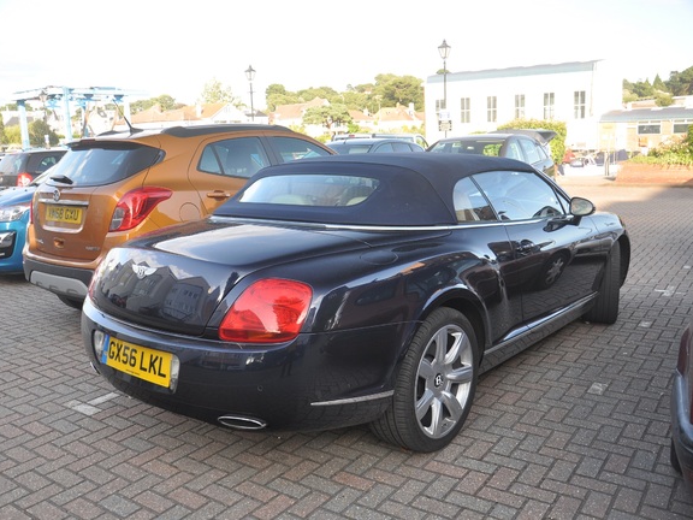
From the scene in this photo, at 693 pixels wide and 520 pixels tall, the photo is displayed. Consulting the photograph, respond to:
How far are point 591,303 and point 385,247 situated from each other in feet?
8.21

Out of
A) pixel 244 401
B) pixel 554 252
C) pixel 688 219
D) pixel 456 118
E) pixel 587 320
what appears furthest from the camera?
pixel 456 118

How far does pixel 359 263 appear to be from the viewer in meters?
3.03

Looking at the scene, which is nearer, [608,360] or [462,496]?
[462,496]

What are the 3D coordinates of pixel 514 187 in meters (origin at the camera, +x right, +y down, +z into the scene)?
(1.12, -0.49, 4.41)

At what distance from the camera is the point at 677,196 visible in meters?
16.6

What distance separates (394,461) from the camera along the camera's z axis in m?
3.20

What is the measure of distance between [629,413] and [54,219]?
4431 millimetres

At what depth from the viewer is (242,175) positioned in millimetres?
6011

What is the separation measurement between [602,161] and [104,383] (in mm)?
33581

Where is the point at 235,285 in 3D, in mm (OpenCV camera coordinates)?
(-475, 110, 2798)

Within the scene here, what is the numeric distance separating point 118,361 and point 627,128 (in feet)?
181

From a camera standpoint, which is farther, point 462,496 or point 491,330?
point 491,330

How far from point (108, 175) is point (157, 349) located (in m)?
2.76

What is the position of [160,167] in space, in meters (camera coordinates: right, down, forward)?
(-1.51, -0.75, 5.32)

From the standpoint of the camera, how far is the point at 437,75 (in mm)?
60642

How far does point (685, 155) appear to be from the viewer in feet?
65.9

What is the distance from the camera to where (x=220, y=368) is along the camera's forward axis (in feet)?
9.01

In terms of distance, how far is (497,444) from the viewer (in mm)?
3345

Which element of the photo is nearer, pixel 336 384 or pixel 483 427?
pixel 336 384

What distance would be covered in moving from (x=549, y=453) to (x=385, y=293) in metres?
1.17

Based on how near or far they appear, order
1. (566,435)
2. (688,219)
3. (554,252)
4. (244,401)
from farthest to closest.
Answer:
(688,219) > (554,252) > (566,435) > (244,401)

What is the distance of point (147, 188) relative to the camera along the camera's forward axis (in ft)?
16.9
